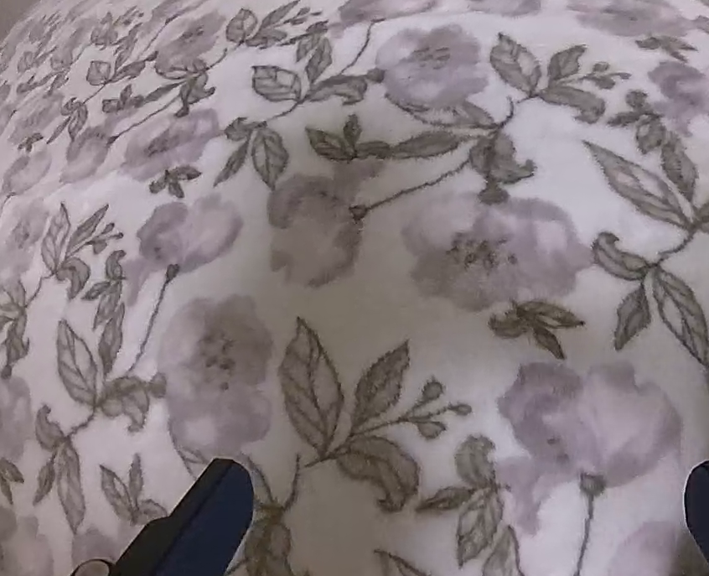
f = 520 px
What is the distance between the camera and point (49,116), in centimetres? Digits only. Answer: 37.3
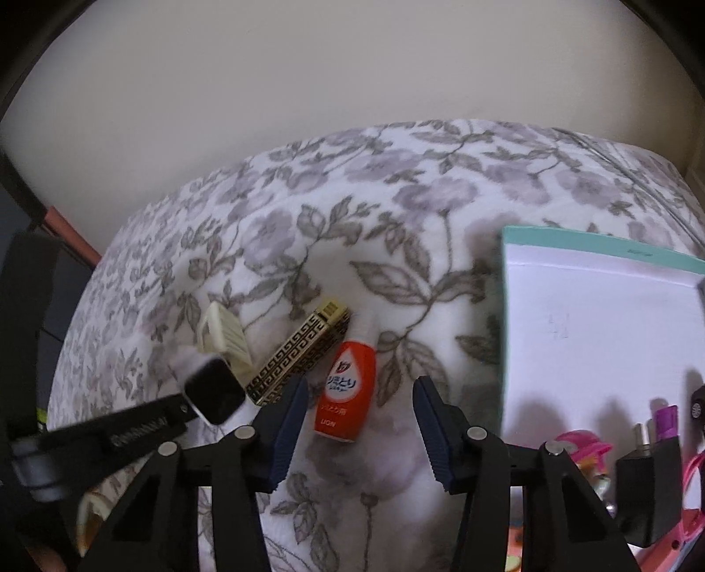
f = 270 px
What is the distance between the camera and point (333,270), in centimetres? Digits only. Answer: 19.3
